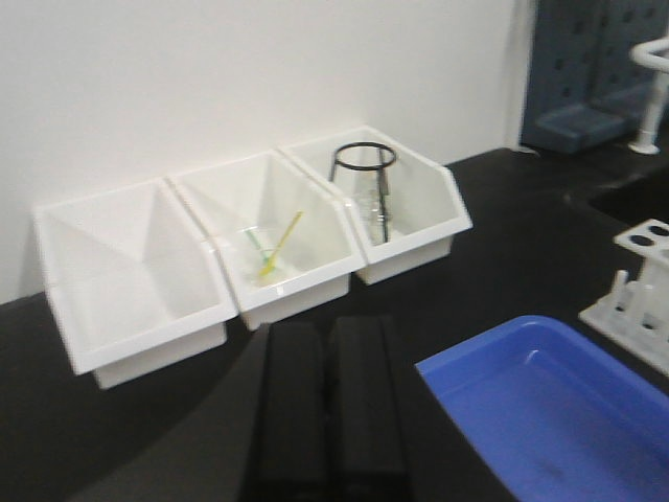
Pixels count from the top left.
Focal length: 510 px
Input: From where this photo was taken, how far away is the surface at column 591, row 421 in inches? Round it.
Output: 19
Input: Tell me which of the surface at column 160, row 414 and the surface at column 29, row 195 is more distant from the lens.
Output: surface at column 29, row 195
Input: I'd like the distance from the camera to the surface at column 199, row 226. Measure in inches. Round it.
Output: 22
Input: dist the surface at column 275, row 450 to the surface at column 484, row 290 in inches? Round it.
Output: 23
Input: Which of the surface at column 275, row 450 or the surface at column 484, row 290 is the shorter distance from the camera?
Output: surface at column 275, row 450
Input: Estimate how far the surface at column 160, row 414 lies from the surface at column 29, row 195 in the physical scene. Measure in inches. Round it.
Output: 12
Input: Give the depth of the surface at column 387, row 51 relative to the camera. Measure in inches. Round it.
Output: 30
